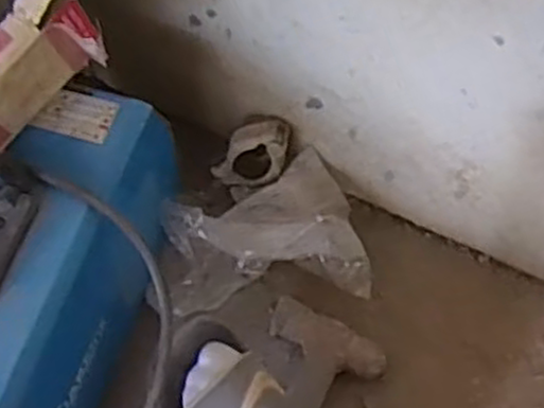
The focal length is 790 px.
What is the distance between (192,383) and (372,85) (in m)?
0.293

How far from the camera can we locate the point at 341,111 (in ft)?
2.406

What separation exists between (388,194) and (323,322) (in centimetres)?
14.9

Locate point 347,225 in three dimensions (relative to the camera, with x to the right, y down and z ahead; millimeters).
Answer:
(74, 21, 792)

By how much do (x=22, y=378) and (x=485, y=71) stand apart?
40.8cm

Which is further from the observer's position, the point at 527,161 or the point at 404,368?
the point at 404,368

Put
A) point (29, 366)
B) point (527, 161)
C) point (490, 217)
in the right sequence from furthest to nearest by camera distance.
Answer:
point (490, 217), point (527, 161), point (29, 366)

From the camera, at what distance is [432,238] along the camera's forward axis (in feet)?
2.718

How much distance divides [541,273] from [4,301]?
1.672 feet

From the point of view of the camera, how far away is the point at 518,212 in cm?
73.4

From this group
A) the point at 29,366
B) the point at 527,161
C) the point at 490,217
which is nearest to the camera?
the point at 29,366

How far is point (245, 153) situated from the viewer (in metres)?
0.778

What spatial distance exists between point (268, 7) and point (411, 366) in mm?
362

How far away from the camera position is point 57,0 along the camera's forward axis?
53.8 centimetres

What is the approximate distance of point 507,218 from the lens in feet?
2.466

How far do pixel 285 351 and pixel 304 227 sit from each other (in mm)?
121

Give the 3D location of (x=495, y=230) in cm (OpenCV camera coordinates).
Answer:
(21.3, 2.5, 77.6)

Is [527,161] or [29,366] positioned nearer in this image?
[29,366]

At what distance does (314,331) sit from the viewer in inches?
29.91

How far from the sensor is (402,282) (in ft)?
2.637

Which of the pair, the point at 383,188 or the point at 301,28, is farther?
the point at 383,188

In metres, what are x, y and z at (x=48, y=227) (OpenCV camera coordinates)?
(-0.170, 0.018, 0.590)

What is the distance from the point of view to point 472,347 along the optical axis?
78.1 centimetres
